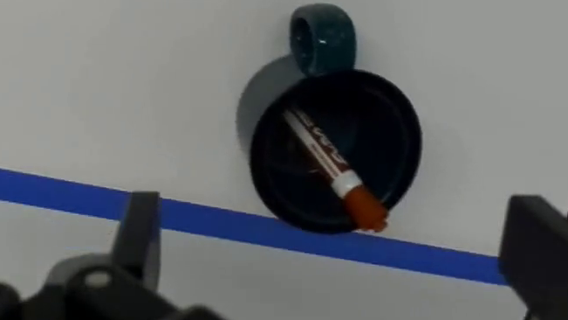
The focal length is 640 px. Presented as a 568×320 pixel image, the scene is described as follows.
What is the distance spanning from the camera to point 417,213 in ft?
1.667

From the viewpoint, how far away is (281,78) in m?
0.402

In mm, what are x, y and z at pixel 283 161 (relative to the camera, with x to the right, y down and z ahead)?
(-1, 1, 450)

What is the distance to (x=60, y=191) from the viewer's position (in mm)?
440

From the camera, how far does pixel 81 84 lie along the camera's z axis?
0.419 meters

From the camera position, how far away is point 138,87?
1.405 ft

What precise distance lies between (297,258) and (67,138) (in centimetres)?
19.6

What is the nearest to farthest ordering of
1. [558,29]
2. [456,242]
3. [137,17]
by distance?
[137,17]
[558,29]
[456,242]

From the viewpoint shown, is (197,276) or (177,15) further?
(197,276)

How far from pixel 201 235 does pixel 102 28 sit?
0.167 m

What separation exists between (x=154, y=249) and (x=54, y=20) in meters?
0.311

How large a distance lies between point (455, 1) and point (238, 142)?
17.9 centimetres

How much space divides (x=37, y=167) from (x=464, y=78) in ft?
1.021

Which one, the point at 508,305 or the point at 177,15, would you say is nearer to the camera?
the point at 177,15

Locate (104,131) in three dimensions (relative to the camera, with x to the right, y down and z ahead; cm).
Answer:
(-12.5, -2.0, 43.3)

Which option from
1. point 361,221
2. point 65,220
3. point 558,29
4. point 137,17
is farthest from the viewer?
point 558,29

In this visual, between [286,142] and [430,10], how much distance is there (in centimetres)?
13.5

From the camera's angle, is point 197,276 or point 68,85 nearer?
point 68,85

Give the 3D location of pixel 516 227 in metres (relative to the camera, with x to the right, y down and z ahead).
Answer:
(0.055, 0.016, 0.161)

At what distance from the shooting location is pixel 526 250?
156 mm

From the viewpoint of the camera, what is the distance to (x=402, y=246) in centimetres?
51.5

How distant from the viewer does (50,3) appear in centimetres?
39.8

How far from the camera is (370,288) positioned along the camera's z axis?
20.55 inches
